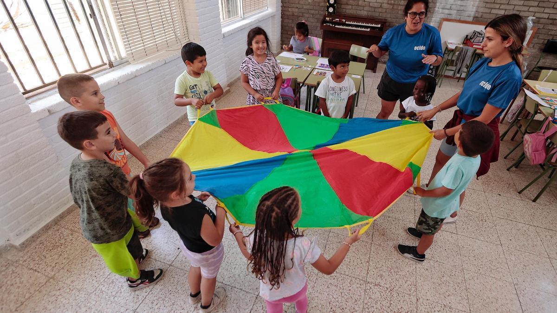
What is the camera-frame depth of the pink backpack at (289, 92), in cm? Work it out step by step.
Edges: (287, 77), (290, 106)
True size across the line of sight ≈ 34.3 cm
Size in pixels = √((290 - 287)² + (106 - 77)²) = 29 px
Focal length ≈ 280 px
Depth = focal length × true size / size in pixels = 280 × 34.3 / 29 = 331.2 cm
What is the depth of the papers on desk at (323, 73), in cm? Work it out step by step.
Edges: (312, 71), (330, 74)
True size across the line of sight ≈ 24.1 cm
Size in pixels = √((330 - 312)² + (74 - 71)²) = 18 px
Depth = focal length × true size / size in pixels = 280 × 24.1 / 18 = 374.9 cm
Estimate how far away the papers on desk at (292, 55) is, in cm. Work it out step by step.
Edges: (280, 53), (302, 56)
True size across the line of sight ≈ 33.3 cm
Size in pixels = √((302 - 280)² + (56 - 53)²) = 22 px
Depth = focal length × true size / size in pixels = 280 × 33.3 / 22 = 423.8 cm
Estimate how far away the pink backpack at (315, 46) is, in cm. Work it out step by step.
Edges: (315, 37), (315, 55)
True size across the line of sight ≈ 32.3 cm
Size in pixels = 55 - 37 = 18 px
Depth = focal length × true size / size in pixels = 280 × 32.3 / 18 = 502.4 cm
